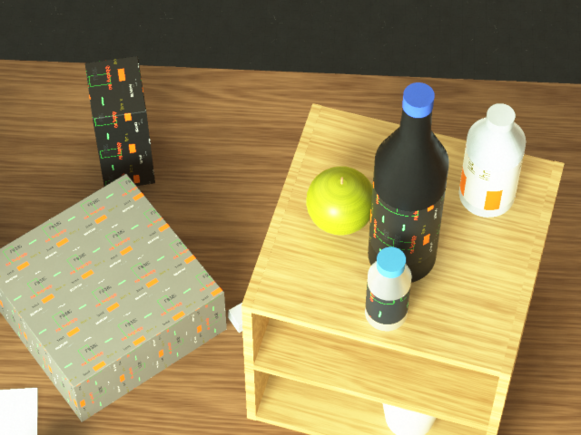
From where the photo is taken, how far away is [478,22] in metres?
3.489

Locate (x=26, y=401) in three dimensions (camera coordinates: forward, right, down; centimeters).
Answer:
(213.7, -32.7, 22.9)

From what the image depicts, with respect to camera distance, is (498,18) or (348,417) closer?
(348,417)

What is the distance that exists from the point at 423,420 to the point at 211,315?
297mm

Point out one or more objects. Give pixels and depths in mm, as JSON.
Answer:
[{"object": "bottle", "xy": [409, 186], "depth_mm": 1737}]

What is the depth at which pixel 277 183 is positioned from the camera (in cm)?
231.0

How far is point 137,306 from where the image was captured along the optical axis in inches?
82.66

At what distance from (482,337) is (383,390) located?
0.560ft

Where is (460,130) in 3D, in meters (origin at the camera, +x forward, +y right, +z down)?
(2.356, 0.233, -0.120)

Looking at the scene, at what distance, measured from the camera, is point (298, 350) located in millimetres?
2010

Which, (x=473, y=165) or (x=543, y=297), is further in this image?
(x=543, y=297)

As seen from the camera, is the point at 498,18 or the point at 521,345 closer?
the point at 521,345

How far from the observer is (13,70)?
2410mm

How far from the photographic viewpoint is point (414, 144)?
1.707 m

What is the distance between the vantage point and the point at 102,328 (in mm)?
2084

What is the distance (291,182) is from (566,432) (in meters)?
0.478

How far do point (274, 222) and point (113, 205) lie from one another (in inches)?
12.39

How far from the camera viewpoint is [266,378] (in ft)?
6.974
